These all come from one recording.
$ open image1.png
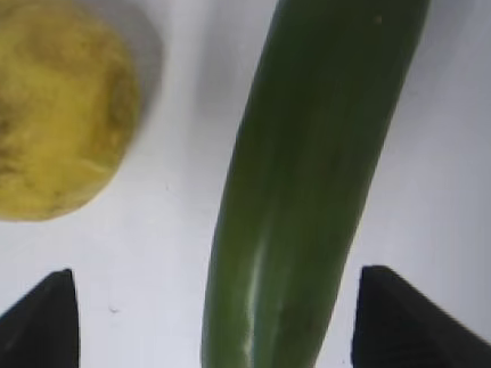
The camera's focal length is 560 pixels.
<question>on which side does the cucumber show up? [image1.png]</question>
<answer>right</answer>
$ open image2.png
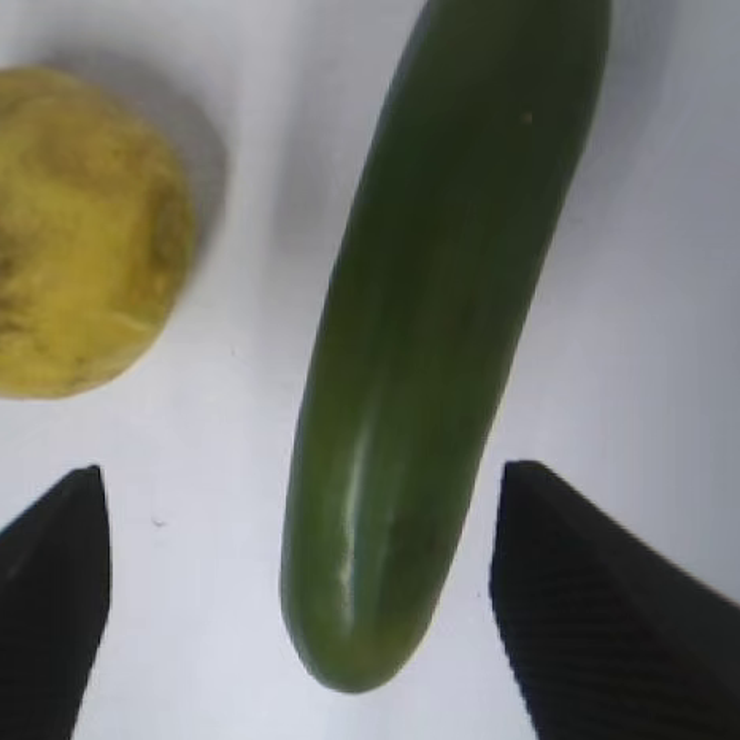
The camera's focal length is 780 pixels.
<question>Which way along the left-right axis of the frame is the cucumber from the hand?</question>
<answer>right</answer>
